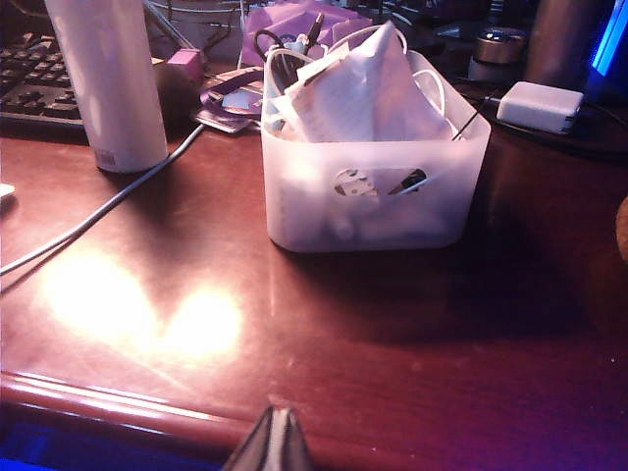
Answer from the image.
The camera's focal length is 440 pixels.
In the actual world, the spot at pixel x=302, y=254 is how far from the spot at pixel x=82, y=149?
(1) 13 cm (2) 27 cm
2
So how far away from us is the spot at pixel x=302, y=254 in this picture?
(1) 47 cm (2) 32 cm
2
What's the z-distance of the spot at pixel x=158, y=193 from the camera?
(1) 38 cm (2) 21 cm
1
